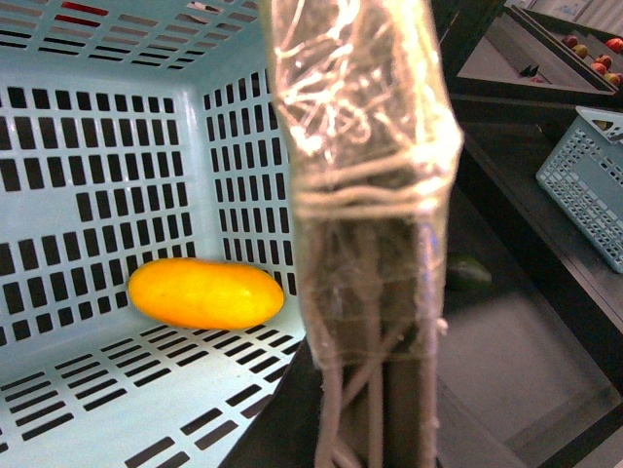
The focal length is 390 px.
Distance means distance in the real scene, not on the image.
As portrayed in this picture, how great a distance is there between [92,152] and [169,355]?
159mm

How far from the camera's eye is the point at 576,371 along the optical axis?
634mm

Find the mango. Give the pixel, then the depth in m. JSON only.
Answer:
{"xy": [206, 293], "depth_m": 0.287}

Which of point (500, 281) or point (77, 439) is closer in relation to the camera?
point (77, 439)

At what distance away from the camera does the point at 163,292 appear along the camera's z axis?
0.29m

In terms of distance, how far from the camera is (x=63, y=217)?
277 millimetres

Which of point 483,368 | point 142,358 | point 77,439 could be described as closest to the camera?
point 77,439

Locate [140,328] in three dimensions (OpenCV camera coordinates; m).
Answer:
(-0.141, 0.073, 0.318)

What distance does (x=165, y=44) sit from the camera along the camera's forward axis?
0.26m

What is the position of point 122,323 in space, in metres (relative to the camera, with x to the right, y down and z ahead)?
(-0.153, 0.067, 0.312)

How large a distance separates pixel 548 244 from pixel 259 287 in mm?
663

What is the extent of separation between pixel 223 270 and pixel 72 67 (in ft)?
0.57

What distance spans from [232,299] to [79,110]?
0.571 feet

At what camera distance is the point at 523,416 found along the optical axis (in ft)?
1.75

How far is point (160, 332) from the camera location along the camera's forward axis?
30.0 cm

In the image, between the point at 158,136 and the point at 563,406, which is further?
the point at 563,406

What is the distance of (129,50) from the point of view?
0.26m

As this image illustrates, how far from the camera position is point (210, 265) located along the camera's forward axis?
0.987 feet
